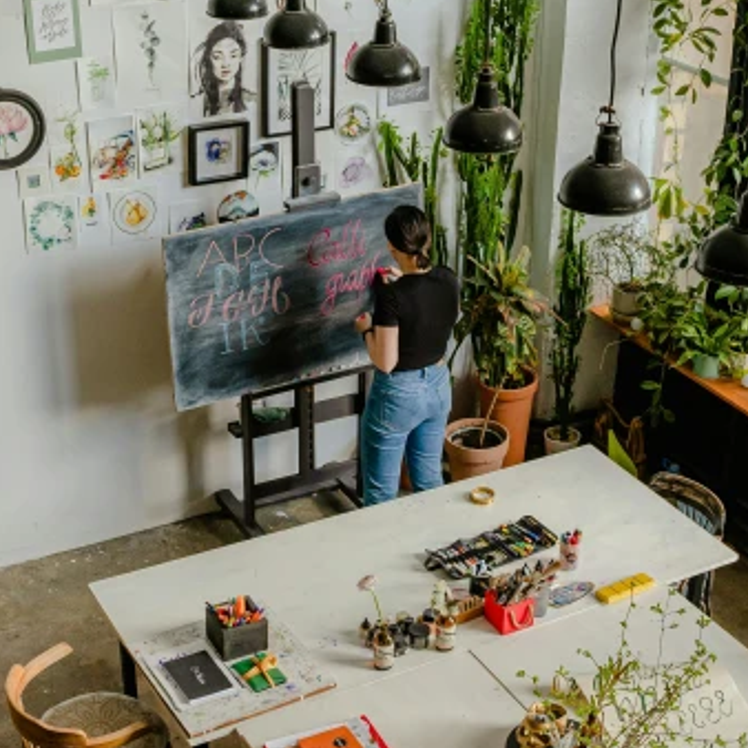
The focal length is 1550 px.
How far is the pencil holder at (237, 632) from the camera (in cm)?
493.8
